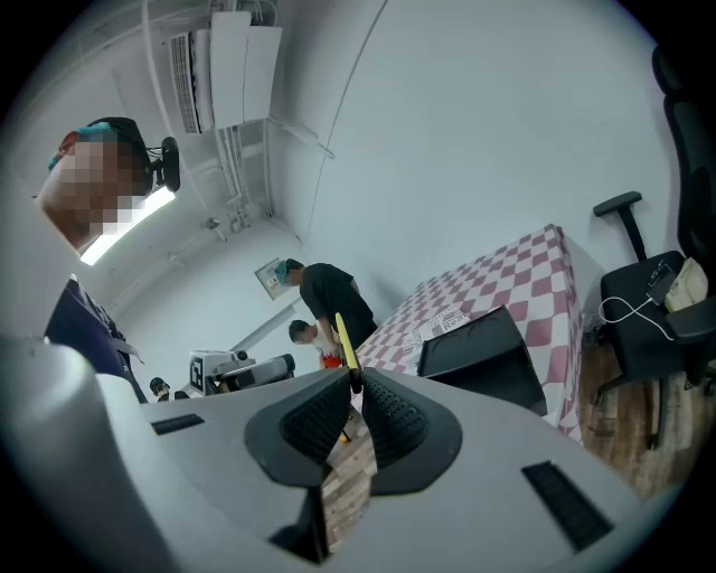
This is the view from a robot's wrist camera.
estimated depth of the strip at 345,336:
13.1 centimeters
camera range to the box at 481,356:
28.3 centimeters
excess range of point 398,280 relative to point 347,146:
53.2 centimeters
